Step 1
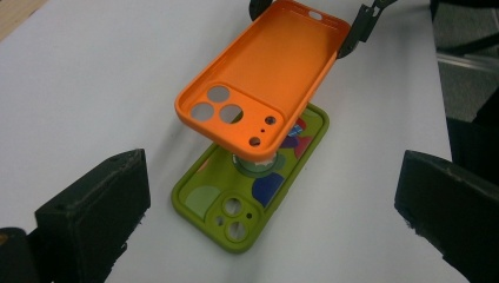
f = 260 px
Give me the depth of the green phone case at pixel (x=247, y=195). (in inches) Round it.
8 inches
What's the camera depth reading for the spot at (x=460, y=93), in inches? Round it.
51 inches
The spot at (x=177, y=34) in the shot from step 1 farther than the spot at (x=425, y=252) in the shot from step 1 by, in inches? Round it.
5 inches
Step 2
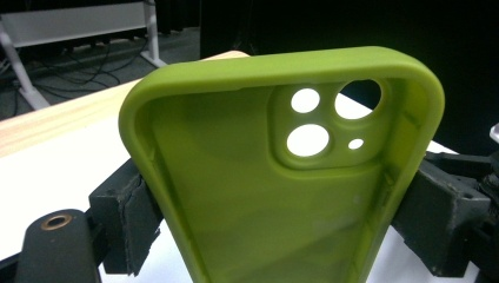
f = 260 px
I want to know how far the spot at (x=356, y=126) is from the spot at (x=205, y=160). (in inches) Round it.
2 inches
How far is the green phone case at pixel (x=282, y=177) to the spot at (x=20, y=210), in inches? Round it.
11 inches
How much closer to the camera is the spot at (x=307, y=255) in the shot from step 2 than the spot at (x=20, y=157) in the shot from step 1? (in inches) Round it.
5 inches
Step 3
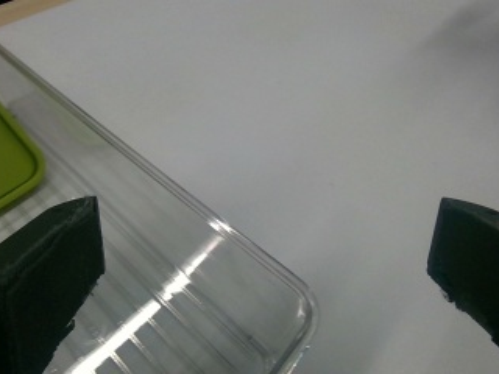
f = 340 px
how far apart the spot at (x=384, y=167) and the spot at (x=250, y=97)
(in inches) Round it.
4 inches
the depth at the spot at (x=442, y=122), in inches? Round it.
10 inches
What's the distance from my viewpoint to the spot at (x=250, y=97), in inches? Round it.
10 inches
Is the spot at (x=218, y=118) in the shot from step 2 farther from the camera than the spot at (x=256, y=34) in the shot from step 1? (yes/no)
no
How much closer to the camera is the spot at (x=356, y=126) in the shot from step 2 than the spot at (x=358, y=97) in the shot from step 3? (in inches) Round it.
7 inches
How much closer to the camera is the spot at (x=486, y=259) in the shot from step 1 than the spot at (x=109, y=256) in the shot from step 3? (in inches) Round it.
4 inches
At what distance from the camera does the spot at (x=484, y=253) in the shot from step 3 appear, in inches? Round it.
3 inches
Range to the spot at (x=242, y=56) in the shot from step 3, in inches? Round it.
11 inches
